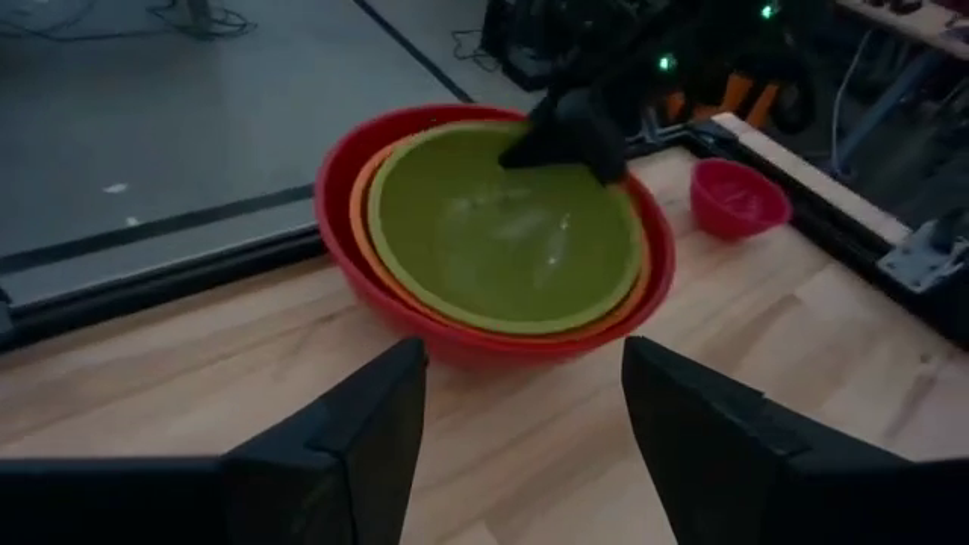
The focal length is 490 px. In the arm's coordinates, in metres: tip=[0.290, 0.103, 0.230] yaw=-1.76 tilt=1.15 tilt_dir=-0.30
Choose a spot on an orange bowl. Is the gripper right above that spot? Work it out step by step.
Orange bowl: pixel (361, 212)
Spot straight below the gripper: below the picture
Gap right in the picture: about -0.068 m
Gap up in the picture: about 0.205 m
Picture right, in the arm's axes = (cos(yaw), sin(yaw)) = (cos(-1.76), sin(-1.76)) = (-0.188, -0.982)
Picture up, in the arm's axes = (-sin(yaw), cos(yaw)) = (0.982, -0.188)
Move = gap right * picture right + gap up * picture up = -0.068 * (-0.188, -0.982) + 0.205 * (0.982, -0.188) = (0.214, 0.028) m
Goal = tip + move = (0.290, 0.103) + (0.214, 0.028) = (0.504, 0.131) m
Distance to move = sqrt(0.214^2 + 0.028^2) = 0.216 m
Lined up (within 0.02 m)? 0.216 >= 0.02, so no
